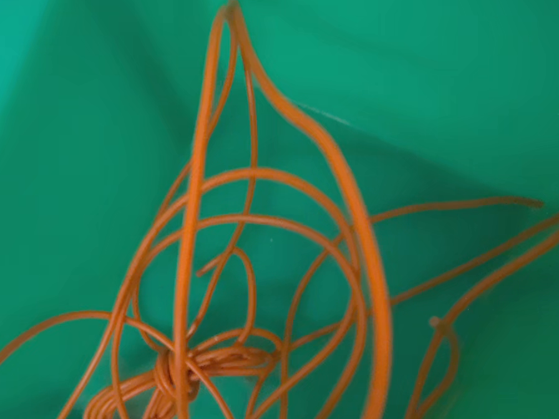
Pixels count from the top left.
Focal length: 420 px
What's the camera's distance to the surface at [414, 227] (millimetres)? Return JSON. -> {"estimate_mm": 134}
How far from the camera would you say the surface at [32, 101] is (millimetres)? Return JSON. -> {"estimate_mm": 74}
How far is the surface at [155, 39] from where the picture was taken (millimetres)? Return JSON. -> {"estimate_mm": 95}
i need the depth for the surface at [496, 113]
Give it in millimetres. Return JSON. -> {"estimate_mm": 106}
Tell me how far into the scene the surface at [445, 144] sits, measured from the camera. Give it in millimetres. Return JSON. -> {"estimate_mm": 123}
How far away does the surface at [168, 39] sit from the point where this was shot (millimetres)? Return JSON. -> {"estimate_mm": 99}
